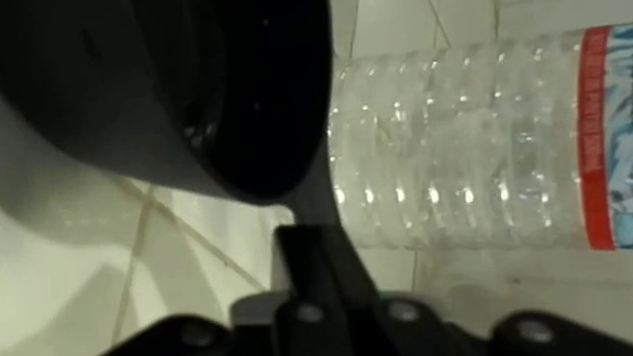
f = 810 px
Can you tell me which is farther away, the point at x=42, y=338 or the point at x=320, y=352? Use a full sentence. In terms of distance to the camera, between the point at x=42, y=338 and the point at x=320, y=352 the larger belongs to the point at x=42, y=338.
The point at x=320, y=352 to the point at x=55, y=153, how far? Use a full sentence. The actual distance between the point at x=320, y=352 and the point at x=55, y=153 is close to 9.0 cm.
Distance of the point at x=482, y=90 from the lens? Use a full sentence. The camera is separated from the point at x=482, y=90 by 24.8 cm.
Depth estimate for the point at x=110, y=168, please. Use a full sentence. The point at x=110, y=168 lies at roughly 16.6 cm from the camera.
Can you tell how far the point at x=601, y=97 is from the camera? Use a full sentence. From where the picture was taken, the point at x=601, y=97 is about 22.7 cm away.
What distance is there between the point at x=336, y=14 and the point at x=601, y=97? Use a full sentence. The distance separating the point at x=336, y=14 and the point at x=601, y=97 is roughly 14.3 cm.
